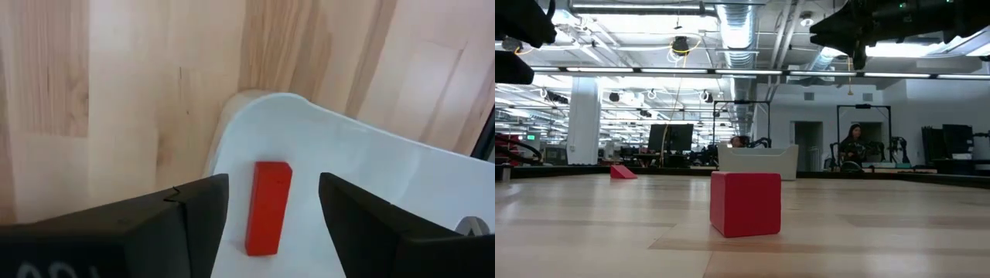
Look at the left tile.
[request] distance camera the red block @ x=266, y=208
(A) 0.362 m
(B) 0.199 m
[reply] (B) 0.199 m
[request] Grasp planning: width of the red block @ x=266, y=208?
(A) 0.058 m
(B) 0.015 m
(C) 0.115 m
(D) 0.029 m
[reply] (D) 0.029 m
